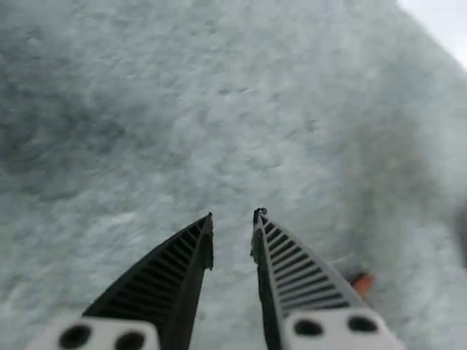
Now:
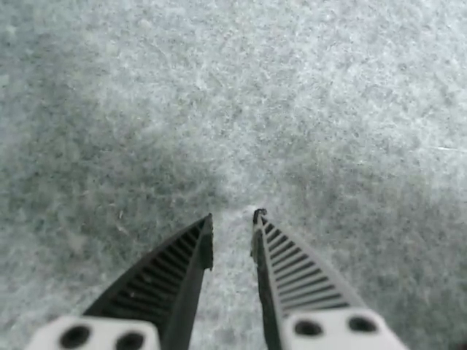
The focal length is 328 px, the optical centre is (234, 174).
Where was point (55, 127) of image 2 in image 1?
out of view
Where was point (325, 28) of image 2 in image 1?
[211, 57]
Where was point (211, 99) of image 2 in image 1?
[98, 116]
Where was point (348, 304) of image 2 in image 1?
on the gripper
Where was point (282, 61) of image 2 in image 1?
[169, 85]
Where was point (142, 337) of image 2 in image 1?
on the gripper
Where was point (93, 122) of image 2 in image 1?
out of view
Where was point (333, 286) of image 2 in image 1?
on the gripper
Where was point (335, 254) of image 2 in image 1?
hidden
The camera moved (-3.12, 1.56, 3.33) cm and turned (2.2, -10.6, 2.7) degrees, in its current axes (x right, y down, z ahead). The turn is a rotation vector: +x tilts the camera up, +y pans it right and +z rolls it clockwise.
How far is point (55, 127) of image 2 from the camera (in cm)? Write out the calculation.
In image 1: out of view, so can't triangulate
Depth by eye ≈ 14.7 cm
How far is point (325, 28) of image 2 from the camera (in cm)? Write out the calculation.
In image 1: (211, 57)
Lens distortion: small
With the camera's turn undone = (211, 57) rotated by (-2.2, 10.6, -2.7) degrees = (267, 71)
Parallax in x = 267 - 325 = -58 px
Pixels from centre = 267 - 234 = 33 px
Depth = (focal length * move right - pixels from centre * move ahead) / parallax = (328 * (-3.12) - 33 * 3.33) / (-58) = (-1023.36 - 109.89) / (-58) = -1133.25 / (-58) = 19.5 cm
